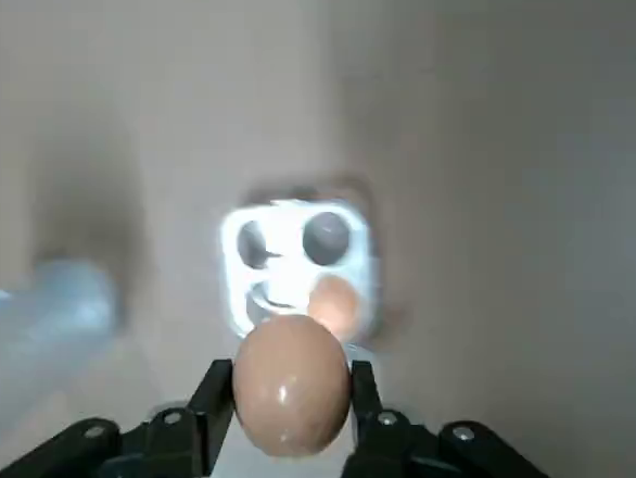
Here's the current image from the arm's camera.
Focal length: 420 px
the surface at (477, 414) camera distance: 34 cm
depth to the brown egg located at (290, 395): 13 cm
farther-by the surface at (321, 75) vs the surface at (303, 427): 17 cm
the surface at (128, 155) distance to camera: 32 cm
